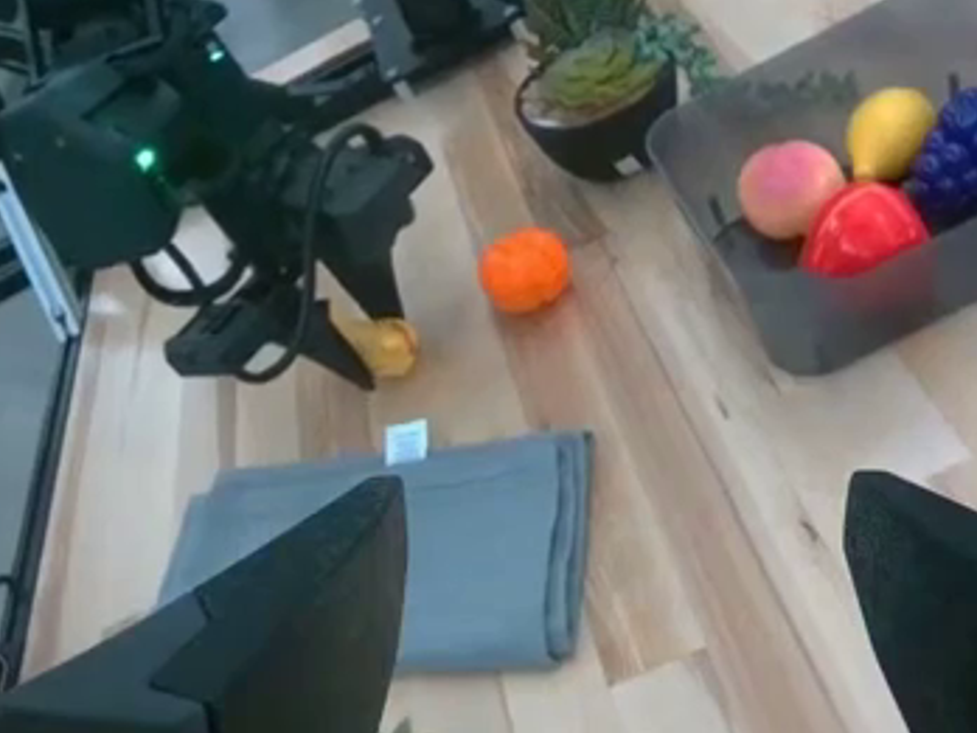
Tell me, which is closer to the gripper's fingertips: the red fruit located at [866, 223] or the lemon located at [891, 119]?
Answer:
red fruit
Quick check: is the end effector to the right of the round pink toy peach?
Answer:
No
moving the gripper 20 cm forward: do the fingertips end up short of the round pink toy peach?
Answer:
Yes
